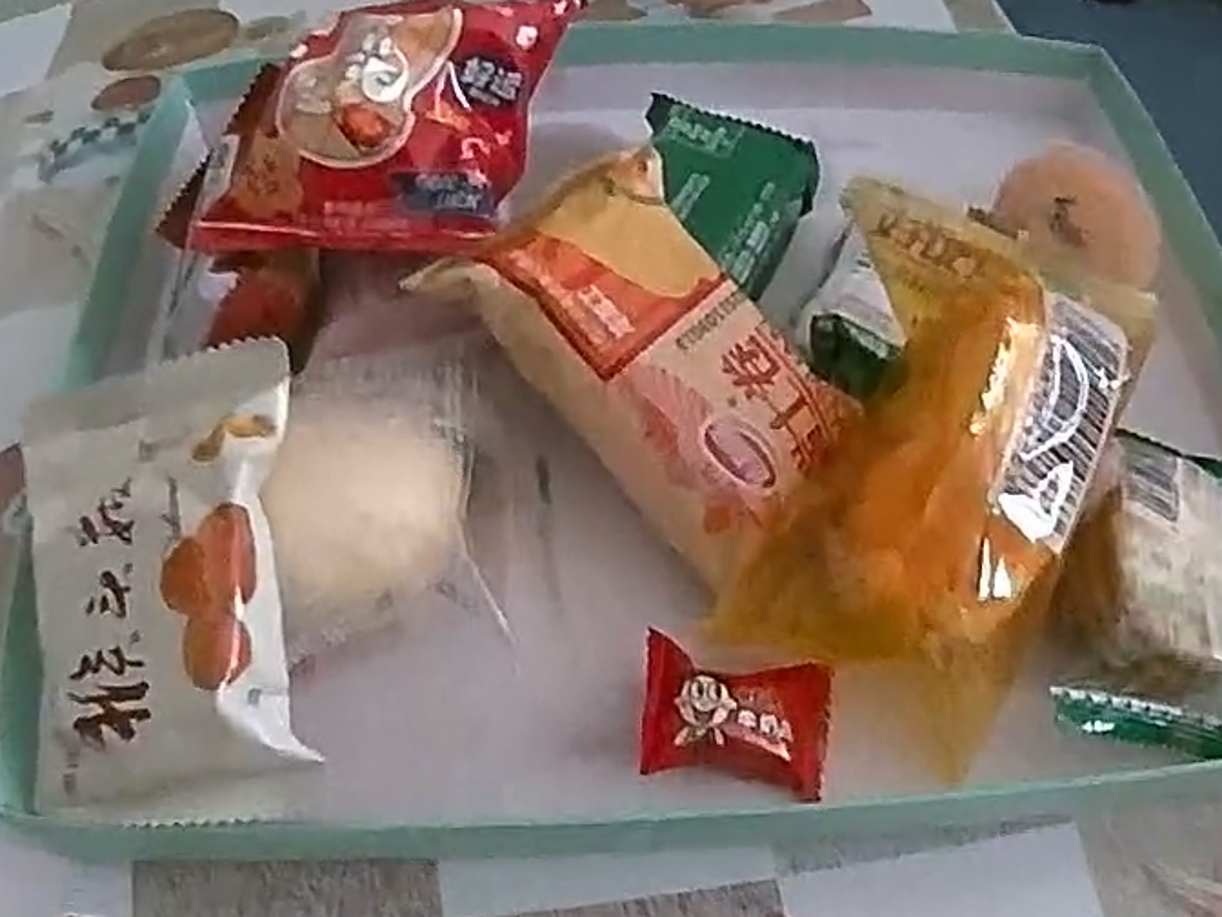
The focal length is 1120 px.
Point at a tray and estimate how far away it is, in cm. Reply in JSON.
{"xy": [453, 734], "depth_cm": 22.9}
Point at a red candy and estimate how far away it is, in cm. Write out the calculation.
Location: (757, 726)
Endpoints: (644, 701), (827, 731)
Size in pixels = √((827 - 644)² + (731 - 701)²) = 185 px
True size ≈ 3.8 cm
Distance from the camera = focal length · true size / size in pixels = 1120 · 3.8 / 185 = 23.0 cm
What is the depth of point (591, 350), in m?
0.21
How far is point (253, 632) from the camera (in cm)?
18.4
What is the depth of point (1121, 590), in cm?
20.8
